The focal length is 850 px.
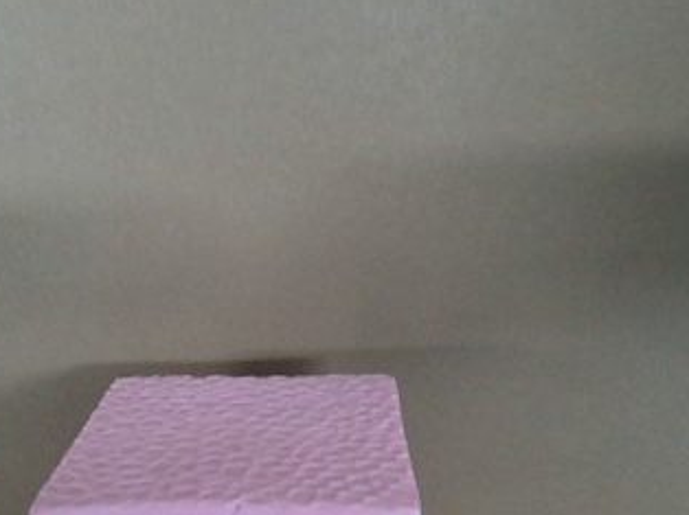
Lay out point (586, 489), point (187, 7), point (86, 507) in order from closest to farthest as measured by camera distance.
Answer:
point (86, 507)
point (187, 7)
point (586, 489)

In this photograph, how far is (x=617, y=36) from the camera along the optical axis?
0.213 metres

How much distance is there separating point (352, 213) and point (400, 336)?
0.111ft

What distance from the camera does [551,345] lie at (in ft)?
0.735

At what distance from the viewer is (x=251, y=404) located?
0.520 ft

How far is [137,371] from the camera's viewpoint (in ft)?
0.685

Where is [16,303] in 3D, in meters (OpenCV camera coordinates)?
(-0.080, 0.011, 0.202)

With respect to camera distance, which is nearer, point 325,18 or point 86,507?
point 86,507

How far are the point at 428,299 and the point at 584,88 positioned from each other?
6.4cm

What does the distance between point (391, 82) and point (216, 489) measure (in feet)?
0.378

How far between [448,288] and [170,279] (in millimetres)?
70

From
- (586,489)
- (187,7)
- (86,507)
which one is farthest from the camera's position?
(586,489)

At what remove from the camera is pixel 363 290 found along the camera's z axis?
0.702ft

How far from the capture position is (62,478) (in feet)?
0.433

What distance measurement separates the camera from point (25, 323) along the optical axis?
0.203m

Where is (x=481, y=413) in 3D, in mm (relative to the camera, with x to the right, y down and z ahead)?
(36, 41, 224)

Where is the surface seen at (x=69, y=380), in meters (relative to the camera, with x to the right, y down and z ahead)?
(-0.069, 0.031, 0.207)

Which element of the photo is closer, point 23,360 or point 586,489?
point 23,360

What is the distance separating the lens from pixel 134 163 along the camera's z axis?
0.658ft

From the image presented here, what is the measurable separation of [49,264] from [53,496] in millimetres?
87

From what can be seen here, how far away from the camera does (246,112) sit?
0.203 meters

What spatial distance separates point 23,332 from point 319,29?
10.2cm
